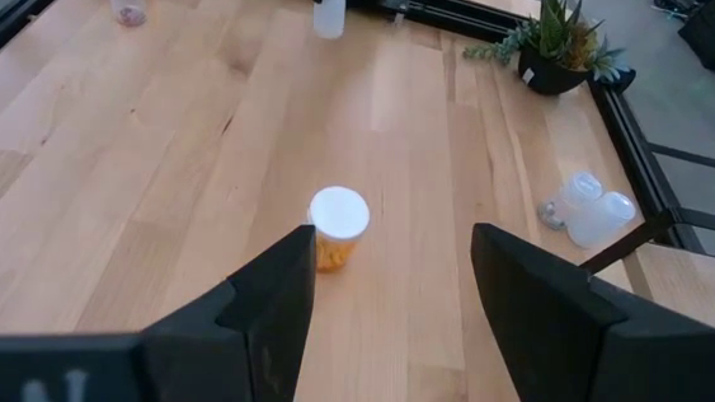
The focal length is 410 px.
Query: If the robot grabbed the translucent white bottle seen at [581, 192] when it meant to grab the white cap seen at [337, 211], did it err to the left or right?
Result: right
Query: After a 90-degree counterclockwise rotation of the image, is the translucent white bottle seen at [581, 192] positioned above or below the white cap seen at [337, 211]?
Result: above
